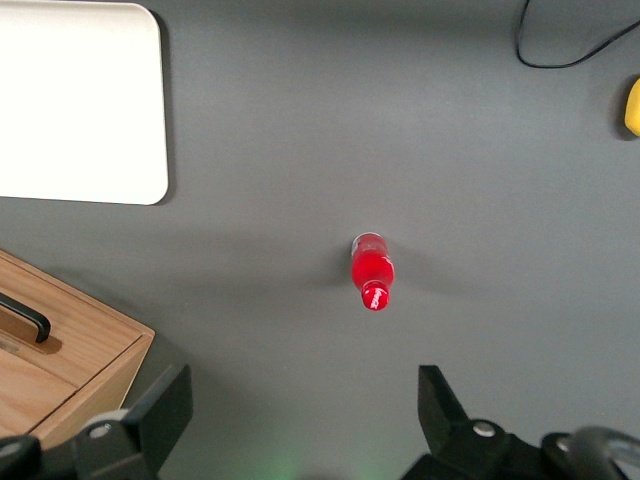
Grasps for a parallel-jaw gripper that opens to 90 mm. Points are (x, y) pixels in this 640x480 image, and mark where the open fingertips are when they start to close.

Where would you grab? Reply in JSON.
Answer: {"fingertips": [[352, 287], [395, 288]]}

